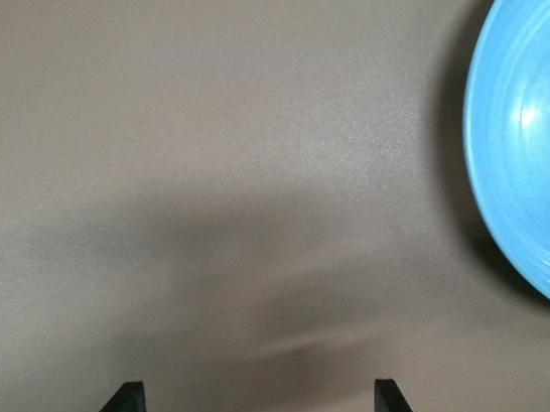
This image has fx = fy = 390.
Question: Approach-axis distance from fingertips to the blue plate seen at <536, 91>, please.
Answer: about 31 mm

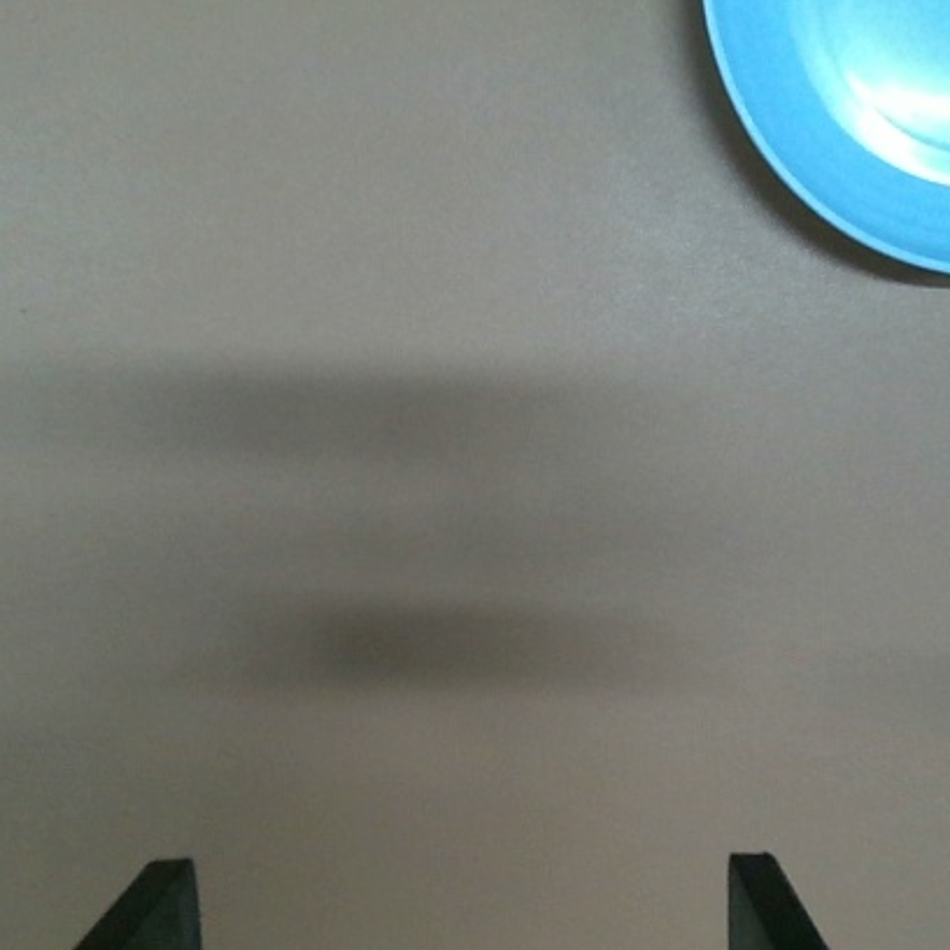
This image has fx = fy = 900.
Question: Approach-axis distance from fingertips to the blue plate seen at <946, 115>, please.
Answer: about 141 mm

